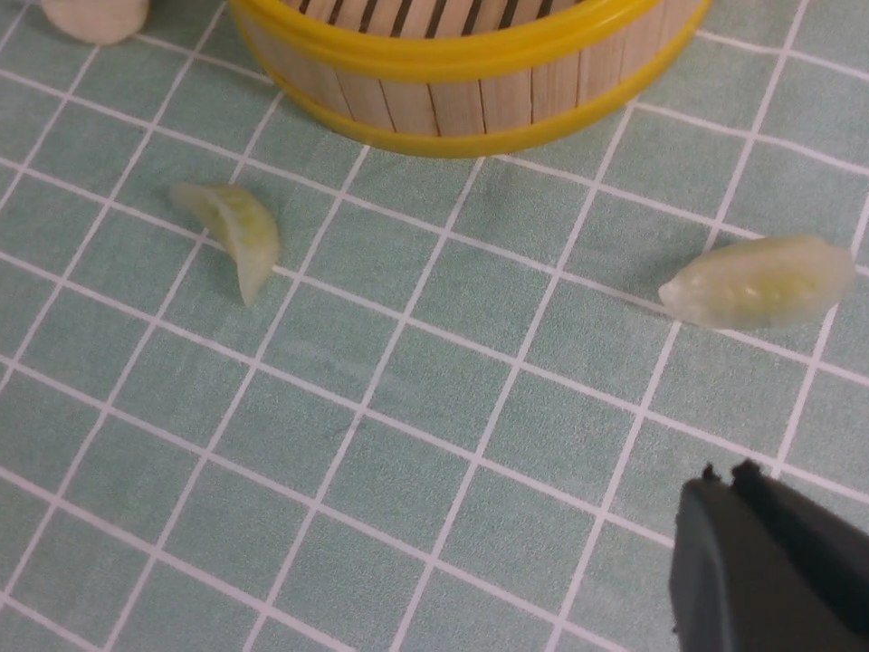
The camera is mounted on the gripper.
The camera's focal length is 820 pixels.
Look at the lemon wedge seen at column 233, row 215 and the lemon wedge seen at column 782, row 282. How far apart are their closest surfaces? 0.150 meters.
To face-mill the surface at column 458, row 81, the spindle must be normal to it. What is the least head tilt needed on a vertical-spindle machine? 90 degrees.
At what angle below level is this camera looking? 70 degrees.
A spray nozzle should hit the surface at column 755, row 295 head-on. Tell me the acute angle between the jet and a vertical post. 49 degrees.
